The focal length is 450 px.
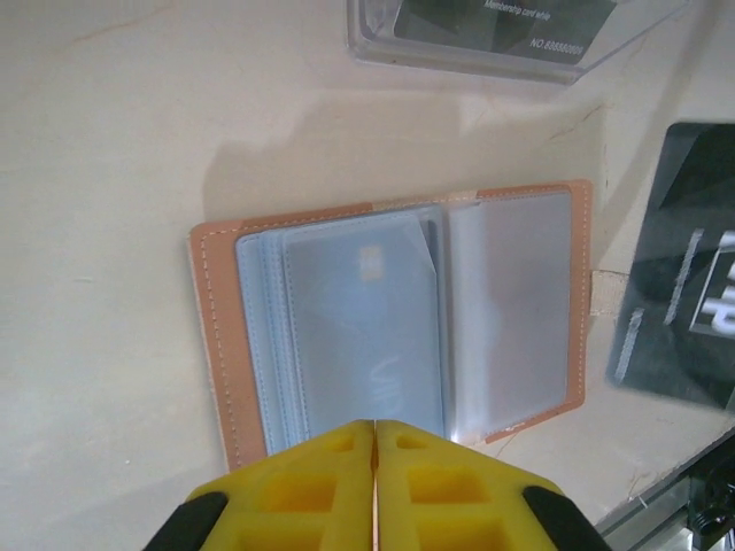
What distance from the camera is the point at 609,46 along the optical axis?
19.5cm

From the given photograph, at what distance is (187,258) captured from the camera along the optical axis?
12.6cm

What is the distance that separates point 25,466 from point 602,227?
0.767ft

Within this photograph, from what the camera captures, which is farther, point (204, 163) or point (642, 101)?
point (642, 101)

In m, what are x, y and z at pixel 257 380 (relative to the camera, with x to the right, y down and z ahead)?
(-0.033, 0.032, 0.135)

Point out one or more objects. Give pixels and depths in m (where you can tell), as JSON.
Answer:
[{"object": "card holder", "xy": [504, 309], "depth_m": 0.175}, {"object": "dark credit card", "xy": [678, 264]}]

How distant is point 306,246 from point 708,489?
347 millimetres

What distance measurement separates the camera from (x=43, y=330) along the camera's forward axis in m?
0.112

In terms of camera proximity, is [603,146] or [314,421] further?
[603,146]

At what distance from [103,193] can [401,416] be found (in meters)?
0.112

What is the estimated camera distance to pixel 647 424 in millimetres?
265

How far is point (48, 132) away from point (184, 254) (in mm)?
42

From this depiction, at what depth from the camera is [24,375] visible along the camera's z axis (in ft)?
0.366

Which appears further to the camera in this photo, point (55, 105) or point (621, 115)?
point (621, 115)

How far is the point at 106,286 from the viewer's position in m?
0.117

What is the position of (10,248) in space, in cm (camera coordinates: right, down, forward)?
(-8.5, -0.6, 10.6)

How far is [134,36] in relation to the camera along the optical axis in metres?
0.111

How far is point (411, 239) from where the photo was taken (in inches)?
5.68
